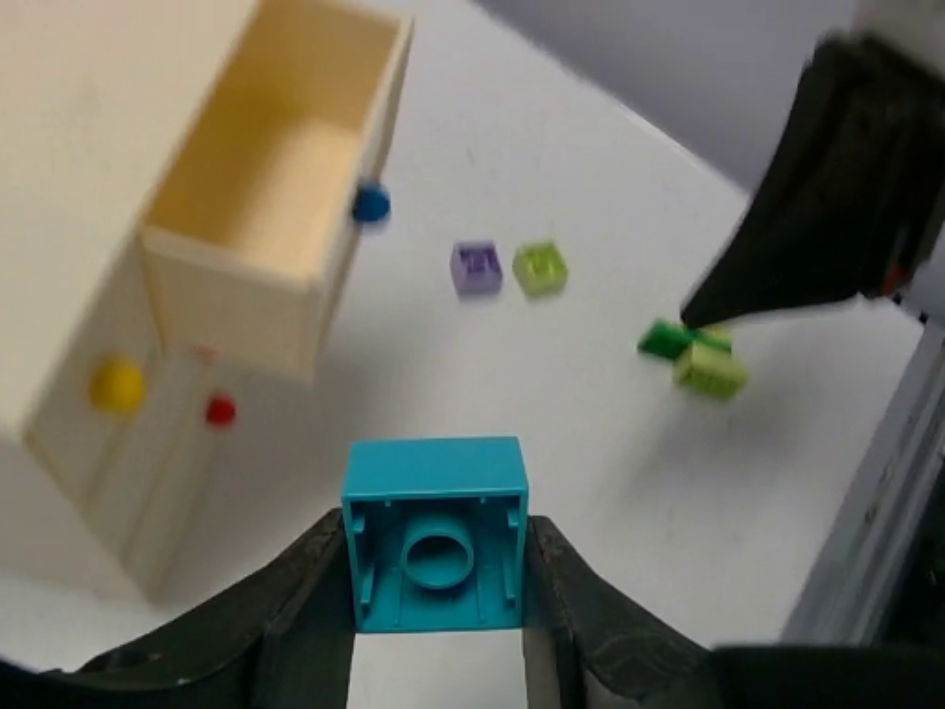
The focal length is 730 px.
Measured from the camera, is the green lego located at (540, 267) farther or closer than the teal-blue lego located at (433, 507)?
farther
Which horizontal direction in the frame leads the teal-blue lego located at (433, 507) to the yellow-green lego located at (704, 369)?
right
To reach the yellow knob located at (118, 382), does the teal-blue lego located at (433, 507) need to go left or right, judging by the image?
left
